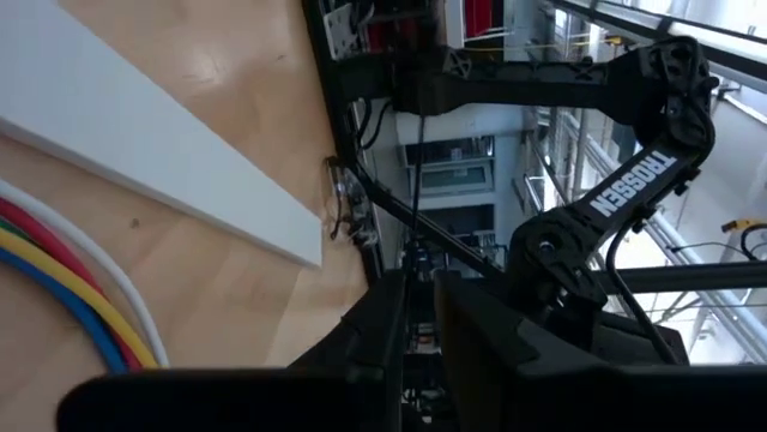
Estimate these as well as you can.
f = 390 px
Relative to the gripper, where exactly is the white strip located at 86,109: left/right, above/below, ahead/behind? Measure in centimetres. Reply in plain English.
Move 12.5 centimetres left, 4.5 centimetres up and 5.5 centimetres forward.
